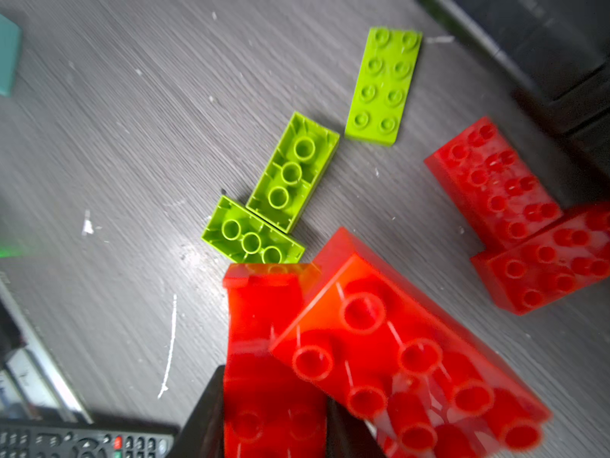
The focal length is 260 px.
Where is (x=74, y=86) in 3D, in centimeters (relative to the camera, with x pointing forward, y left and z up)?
(20.1, 19.9, 11.6)

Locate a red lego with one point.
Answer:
[262,348]

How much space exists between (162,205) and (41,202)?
0.123 m

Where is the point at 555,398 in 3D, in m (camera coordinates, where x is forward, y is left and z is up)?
(0.166, -0.145, -0.093)

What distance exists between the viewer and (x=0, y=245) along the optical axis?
8.26 inches

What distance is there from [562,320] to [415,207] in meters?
0.101

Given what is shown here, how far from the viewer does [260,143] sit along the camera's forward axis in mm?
185

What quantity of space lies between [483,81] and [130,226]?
0.266 metres

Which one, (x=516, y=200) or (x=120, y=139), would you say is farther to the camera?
(x=120, y=139)

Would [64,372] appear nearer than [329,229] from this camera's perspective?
No

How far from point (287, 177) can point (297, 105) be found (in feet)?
0.175

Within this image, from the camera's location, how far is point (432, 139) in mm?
173

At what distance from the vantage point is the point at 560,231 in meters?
0.150

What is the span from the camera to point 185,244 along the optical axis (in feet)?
0.625

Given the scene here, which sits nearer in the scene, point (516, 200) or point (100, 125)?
point (516, 200)

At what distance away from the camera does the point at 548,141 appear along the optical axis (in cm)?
16.7

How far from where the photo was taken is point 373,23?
0.176 metres

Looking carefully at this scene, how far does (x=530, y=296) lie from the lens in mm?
150
